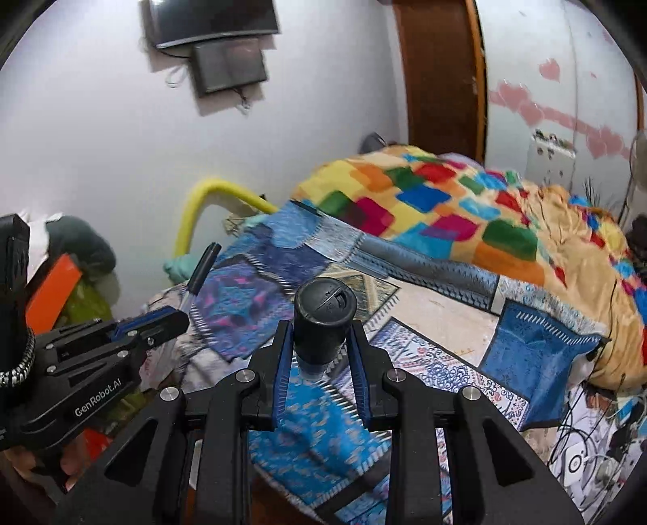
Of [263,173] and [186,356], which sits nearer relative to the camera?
[186,356]

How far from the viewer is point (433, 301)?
1.472ft

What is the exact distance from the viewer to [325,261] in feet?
2.104

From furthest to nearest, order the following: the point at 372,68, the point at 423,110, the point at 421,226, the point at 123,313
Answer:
the point at 423,110 > the point at 372,68 > the point at 123,313 > the point at 421,226

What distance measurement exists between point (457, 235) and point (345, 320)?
1.745ft

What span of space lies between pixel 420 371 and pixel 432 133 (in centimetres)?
270.9

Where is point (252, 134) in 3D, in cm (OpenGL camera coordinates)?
(-34.9, 73.3, -120.9)

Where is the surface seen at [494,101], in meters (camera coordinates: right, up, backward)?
(1.318, 1.224, -1.168)

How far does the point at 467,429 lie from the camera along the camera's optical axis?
51 millimetres

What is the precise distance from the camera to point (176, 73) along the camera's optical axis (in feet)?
2.441

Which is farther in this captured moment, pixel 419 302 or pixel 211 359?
pixel 419 302

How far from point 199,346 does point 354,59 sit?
2.229 m

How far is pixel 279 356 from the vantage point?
0.089 metres

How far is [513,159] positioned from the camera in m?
1.315

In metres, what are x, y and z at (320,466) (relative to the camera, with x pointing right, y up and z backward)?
(0.008, -0.308, -0.295)

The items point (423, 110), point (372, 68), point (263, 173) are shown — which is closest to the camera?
point (263, 173)

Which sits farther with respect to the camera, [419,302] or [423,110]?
[423,110]

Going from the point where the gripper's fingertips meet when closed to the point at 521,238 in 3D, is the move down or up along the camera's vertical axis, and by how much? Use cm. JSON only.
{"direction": "up", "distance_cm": 10.4}

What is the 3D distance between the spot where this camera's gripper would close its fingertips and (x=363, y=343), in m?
0.039

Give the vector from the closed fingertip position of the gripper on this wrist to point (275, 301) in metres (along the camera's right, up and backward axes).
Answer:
(-0.086, -0.035, -0.392)

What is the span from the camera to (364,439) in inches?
11.35

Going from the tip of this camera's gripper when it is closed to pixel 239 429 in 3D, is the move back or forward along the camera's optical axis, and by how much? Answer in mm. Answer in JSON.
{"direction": "back", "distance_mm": 73}

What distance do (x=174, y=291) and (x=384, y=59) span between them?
2678mm

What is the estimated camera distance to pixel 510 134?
48.26 inches

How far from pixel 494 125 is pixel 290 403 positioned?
2114mm

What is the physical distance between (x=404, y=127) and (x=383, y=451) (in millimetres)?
2945

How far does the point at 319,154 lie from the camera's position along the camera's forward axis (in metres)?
1.654
